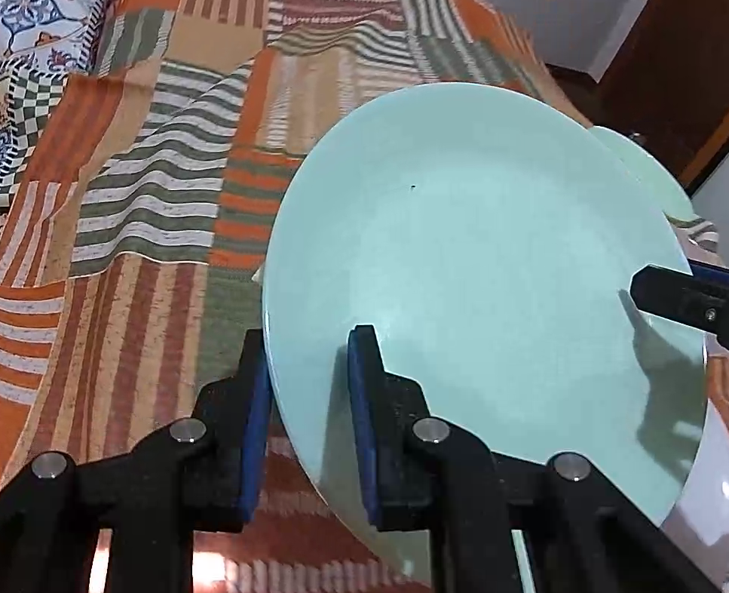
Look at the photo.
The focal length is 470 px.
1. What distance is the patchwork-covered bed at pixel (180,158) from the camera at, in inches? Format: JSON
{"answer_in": 12.7}
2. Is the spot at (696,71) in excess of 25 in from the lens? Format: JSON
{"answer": true}
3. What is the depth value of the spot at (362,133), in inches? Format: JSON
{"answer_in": 5.7}
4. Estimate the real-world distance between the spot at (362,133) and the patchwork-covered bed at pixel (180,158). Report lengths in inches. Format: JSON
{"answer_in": 9.0}
